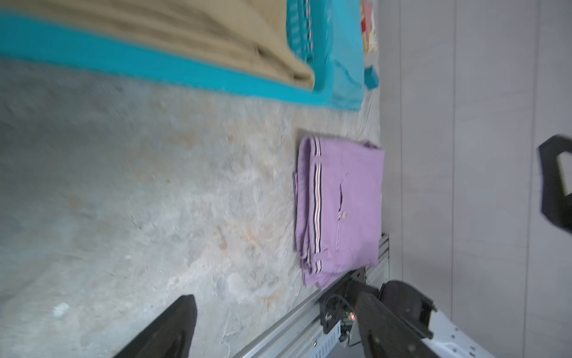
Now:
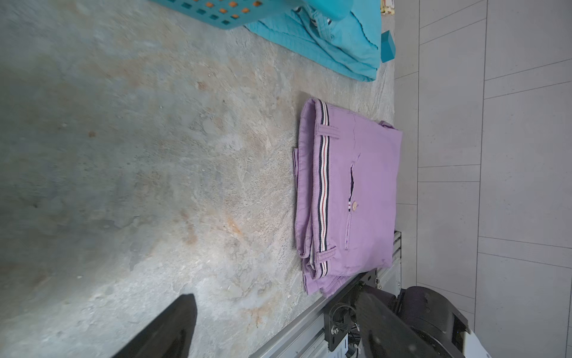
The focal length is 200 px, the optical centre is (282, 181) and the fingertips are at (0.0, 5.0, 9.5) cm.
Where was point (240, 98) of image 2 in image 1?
[255, 141]
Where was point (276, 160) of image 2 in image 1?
[281, 184]
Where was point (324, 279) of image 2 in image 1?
[319, 275]
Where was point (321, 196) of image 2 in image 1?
[315, 210]
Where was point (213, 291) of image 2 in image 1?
[238, 282]
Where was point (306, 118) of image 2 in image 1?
[303, 151]
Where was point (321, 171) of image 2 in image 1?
[315, 190]
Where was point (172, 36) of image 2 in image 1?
[212, 108]
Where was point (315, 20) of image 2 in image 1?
[309, 78]
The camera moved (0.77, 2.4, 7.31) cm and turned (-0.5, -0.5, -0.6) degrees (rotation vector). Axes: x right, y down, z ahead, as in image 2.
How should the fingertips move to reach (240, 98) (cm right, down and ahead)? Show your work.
Same point in image 1: (255, 141)
Lens distortion: small
Without the rotation = (255, 141) rotated by (0.5, 0.5, 0.6) degrees = (257, 139)
Disparity in y = 139 - 98 = 41 px
Pixels from centre = 139 - 181 = -42 px
Depth = (focal length * move down - pixels from centre * move ahead) / disparity = (200 * 2.4 - (-42) * 7.31) / 41 = (480 - (-307.02)) / 41 = 787.02 / 41 = 19.2 cm
Right of the camera ≈ -4.0 cm
Down from the camera ≈ -7.5 cm
From the fingertips = (right, down, depth) - fingertips = (-4.0, -7.5, 19.2) - (0.0, 5.0, 9.5) = (-4.0, -12.5, 9.7) cm
Would closing now pinch that exact spot? no
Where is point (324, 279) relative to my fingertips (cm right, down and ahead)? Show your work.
Same point in image 1: (319, 275)
Lens distortion: small
Without the rotation = (319, 275) rotated by (0.5, 0.5, 0.6) degrees = (320, 273)
Disparity in y = 273 - 279 = -6 px, too small to triangulate
Depth ≈ 29.5 cm
Right of the camera ≈ 6.3 cm
Down from the camera ≈ 13.6 cm
From the fingertips = (right, down, depth) - fingertips = (6.3, 13.6, 29.5) - (0.0, 5.0, 9.5) = (6.3, 8.6, 20.0) cm
Would closing now pinch that exact spot? no
